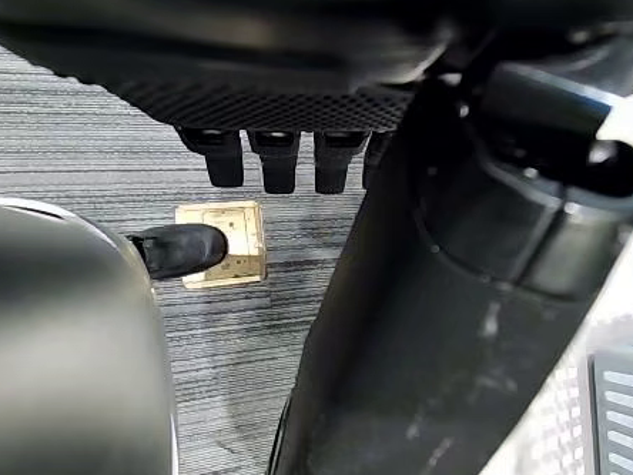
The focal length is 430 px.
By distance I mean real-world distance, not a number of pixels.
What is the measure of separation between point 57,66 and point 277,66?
3.3 centimetres

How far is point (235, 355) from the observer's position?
0.61m

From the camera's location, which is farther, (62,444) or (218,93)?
(62,444)

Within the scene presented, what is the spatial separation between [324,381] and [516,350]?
30 millimetres

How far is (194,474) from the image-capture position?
0.58 metres

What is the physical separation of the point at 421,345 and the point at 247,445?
629 millimetres

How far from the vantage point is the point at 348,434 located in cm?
7.1

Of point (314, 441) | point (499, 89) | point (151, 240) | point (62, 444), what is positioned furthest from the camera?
point (151, 240)

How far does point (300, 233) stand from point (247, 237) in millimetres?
80

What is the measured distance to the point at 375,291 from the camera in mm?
62

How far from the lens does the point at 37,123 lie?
1.833 ft

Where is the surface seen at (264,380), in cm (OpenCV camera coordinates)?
(-7.5, 20.8, 62.3)

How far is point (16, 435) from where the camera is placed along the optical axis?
9.2 cm

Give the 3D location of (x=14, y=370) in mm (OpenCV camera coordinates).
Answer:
(-73, 32, 103)

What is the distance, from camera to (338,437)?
72mm

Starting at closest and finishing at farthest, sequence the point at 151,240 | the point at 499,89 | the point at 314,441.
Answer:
the point at 499,89 < the point at 314,441 < the point at 151,240

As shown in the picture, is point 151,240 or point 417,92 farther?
point 151,240

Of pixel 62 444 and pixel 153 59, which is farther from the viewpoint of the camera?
pixel 62 444

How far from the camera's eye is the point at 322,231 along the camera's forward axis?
662 millimetres

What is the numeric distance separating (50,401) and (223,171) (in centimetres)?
8.3

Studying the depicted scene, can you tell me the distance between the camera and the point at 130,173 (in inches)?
23.02

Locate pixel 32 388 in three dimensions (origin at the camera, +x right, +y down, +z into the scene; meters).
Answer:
(-0.068, 0.036, 0.102)

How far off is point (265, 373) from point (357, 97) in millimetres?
598
